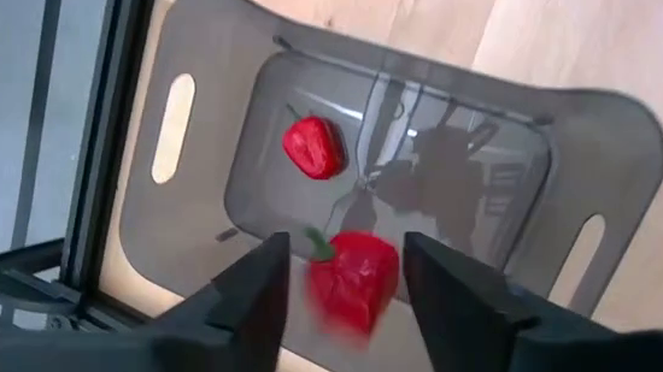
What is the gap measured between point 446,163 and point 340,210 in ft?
0.218

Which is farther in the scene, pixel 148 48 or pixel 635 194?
pixel 148 48

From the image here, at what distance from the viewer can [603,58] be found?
194 millimetres

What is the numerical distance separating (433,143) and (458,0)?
0.247 feet

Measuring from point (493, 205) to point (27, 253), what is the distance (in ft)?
1.124

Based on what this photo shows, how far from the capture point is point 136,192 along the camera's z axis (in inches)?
10.67

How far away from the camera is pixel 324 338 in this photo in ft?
0.819

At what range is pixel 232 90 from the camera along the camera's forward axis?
0.244 m

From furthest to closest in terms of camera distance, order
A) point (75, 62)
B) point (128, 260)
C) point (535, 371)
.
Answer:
point (75, 62) → point (128, 260) → point (535, 371)

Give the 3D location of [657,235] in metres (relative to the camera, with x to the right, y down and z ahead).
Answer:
(0.160, 0.024, 0.198)

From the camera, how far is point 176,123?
25.7 centimetres

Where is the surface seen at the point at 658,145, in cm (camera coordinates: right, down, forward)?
(15.7, -2.0, 19.3)

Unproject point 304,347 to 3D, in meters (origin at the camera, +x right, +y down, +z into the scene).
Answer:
(-0.018, 0.106, 0.254)

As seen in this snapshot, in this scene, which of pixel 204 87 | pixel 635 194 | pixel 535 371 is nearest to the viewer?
pixel 535 371

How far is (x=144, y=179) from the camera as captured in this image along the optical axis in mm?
268

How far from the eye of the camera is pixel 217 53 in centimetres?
24.4

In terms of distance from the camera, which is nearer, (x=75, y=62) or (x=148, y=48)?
(x=148, y=48)

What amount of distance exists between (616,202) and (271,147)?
18.8 centimetres

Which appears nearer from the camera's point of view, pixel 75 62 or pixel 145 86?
pixel 145 86

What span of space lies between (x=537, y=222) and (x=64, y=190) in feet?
5.000

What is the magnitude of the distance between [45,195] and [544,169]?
1.606 m

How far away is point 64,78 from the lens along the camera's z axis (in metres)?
1.252

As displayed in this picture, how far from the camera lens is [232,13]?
0.238 meters
